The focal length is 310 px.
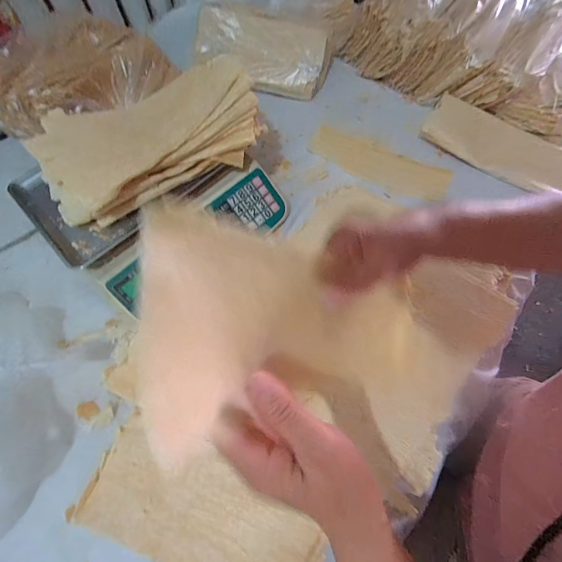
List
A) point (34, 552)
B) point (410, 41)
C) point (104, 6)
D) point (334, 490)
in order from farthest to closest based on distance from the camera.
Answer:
1. point (104, 6)
2. point (410, 41)
3. point (34, 552)
4. point (334, 490)

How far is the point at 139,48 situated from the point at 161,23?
347 millimetres

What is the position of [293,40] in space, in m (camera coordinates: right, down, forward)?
(0.027, -0.522, 0.665)

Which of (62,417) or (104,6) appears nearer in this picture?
(62,417)

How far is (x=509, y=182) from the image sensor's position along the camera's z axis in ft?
1.839

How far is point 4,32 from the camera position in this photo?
677mm

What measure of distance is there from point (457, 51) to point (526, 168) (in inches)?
10.10

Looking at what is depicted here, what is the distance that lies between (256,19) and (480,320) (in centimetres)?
75.4

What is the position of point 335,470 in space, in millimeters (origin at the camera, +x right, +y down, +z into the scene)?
(31, 109, 175)

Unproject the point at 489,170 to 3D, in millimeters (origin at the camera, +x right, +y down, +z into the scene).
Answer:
(393, -207, 576)

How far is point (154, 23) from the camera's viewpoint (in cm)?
88.9

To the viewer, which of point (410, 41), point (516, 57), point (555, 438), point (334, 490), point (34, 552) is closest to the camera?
point (334, 490)

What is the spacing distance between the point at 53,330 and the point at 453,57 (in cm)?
85.6

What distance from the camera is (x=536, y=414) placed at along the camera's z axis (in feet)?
0.972

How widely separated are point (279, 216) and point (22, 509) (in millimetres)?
531

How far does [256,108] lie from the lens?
446mm

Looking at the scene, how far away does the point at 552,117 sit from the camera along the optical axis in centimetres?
57.3

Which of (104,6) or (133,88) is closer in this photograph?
(133,88)

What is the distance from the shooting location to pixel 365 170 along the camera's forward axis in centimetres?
60.8

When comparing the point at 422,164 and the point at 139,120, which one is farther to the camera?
the point at 422,164

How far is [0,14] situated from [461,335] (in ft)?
3.656

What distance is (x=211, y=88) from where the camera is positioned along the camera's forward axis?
465 millimetres

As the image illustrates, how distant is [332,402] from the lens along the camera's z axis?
1.262 feet
